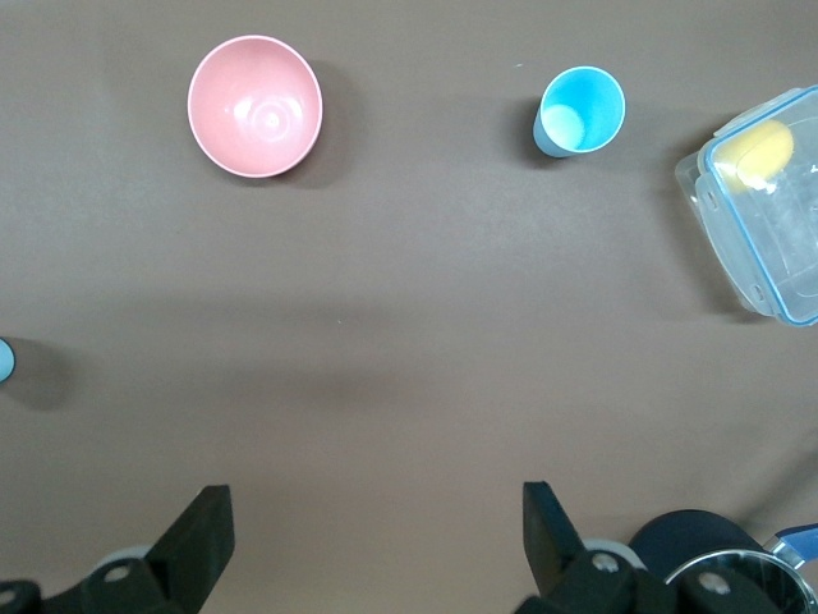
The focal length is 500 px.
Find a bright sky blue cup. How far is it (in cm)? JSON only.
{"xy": [580, 114], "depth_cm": 51.7}
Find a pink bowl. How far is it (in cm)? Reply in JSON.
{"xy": [253, 96], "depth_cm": 52.7}
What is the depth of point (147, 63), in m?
0.536
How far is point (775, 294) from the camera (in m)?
0.465
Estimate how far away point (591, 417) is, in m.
0.565
